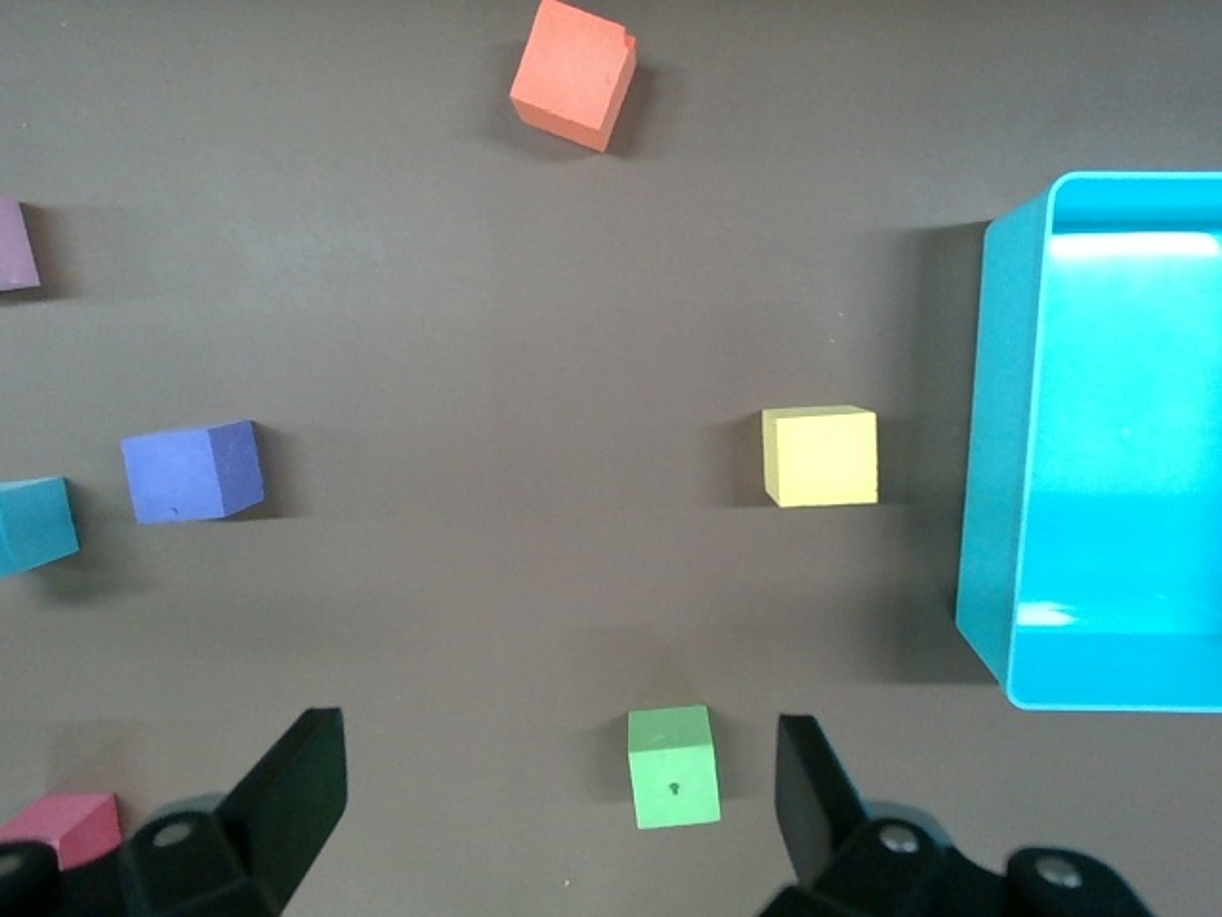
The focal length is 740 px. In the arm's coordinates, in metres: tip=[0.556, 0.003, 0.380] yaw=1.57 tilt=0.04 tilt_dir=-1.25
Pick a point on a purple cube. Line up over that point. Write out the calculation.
Purple cube: at (188, 476)
Where the gripper would land: (617, 474)
Offset right in the picture ~ -0.289 m
Offset up in the picture ~ 0.010 m
Picture right, in the arm's axes = (cos(yaw), sin(yaw)) = (cos(1.57), sin(1.57)) = (0.001, 1.000)
Picture up, in the arm's axes = (-sin(yaw), cos(yaw)) = (-1.000, 0.001)
Move = offset right * picture right + offset up * picture up = -0.289 * (0.001, 1.000) + 0.010 * (-1.000, 0.001) = (-0.010, -0.289) m
New position = tip + move = (0.556, 0.003) + (-0.010, -0.289) = (0.546, -0.286) m
Distance to move = sqrt((-0.010)**2 + (-0.289)**2) = 0.289 m
Already lined up (within 0.02 m)? 0.289 >= 0.02, so no
